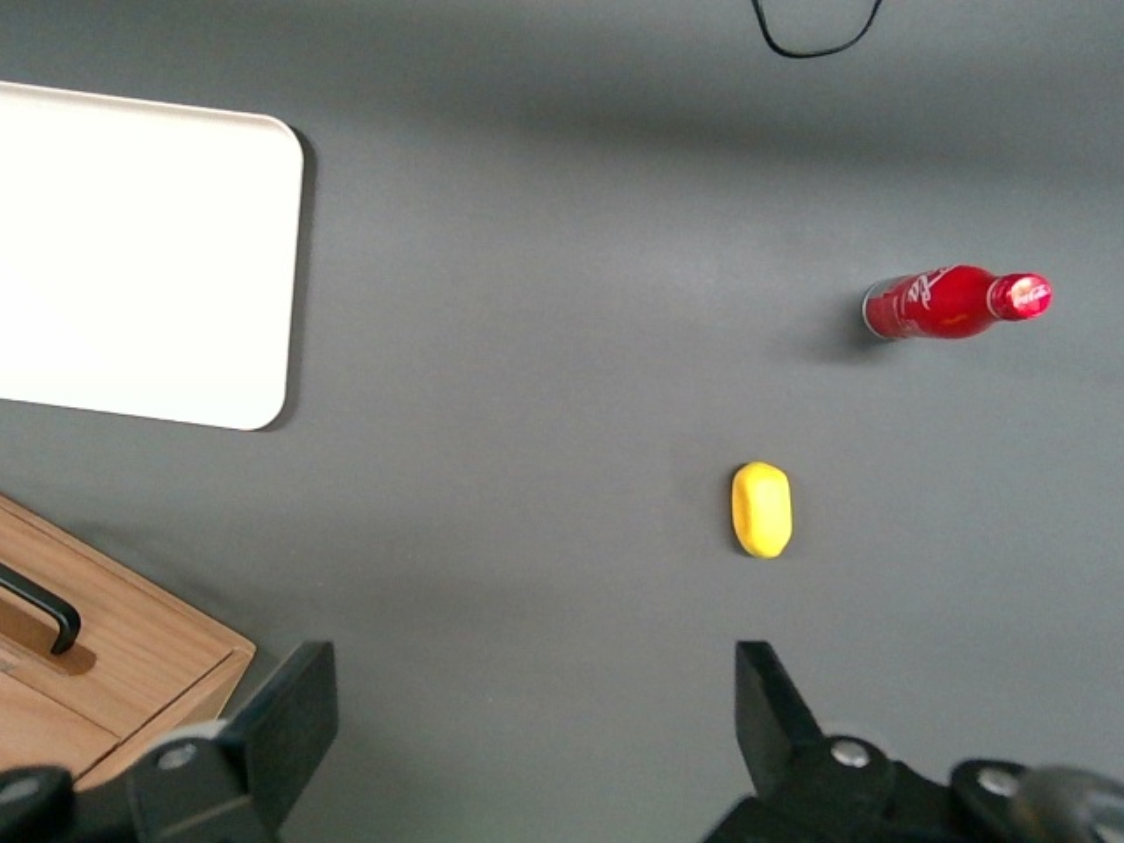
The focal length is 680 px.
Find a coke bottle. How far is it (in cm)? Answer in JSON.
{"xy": [947, 302], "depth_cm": 45.7}
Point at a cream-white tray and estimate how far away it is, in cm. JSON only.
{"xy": [123, 246], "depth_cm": 57.5}
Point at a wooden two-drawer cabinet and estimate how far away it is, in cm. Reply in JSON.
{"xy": [86, 666], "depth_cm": 46.1}
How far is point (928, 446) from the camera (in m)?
0.597
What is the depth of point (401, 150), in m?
0.568
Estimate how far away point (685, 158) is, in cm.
57.0
